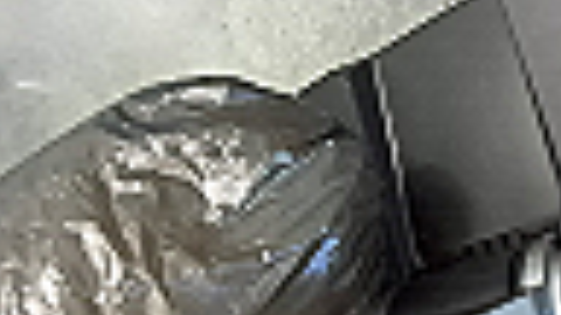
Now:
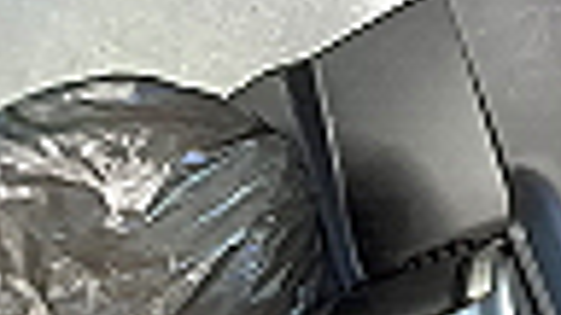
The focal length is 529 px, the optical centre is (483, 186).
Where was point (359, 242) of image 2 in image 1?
[417, 233]
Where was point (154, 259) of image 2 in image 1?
[249, 251]
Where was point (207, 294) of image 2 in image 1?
[294, 283]
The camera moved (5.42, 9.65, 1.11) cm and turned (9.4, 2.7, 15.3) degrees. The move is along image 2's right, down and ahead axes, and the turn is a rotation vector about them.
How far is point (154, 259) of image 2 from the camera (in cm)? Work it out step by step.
Same point in image 1: (249, 251)
Lens distortion: small
Without the rotation = (249, 251) rotated by (-9.4, -2.7, -15.3) degrees = (247, 411)
Disparity in y = 411 − 259 = 152 px
Pixels from centre = 411 − 186 = 225 px
Depth = (focal length × move down − pixels from centre × move ahead) ÷ disparity = (529 × 9.65 − 225 × 1.11) ÷ 152 = (5104.85 − 249.75) ÷ 152 = 4855.1 ÷ 152 = 31.9 cm
